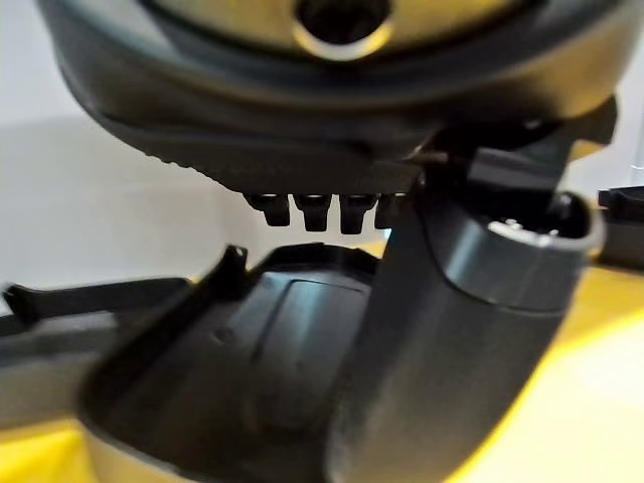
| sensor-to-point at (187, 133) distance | 2.4 inches |
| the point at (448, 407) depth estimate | 2.8 inches |
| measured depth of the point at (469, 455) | 3.1 inches |
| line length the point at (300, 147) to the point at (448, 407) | 2.7 inches |
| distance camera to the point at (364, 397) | 3.2 inches |
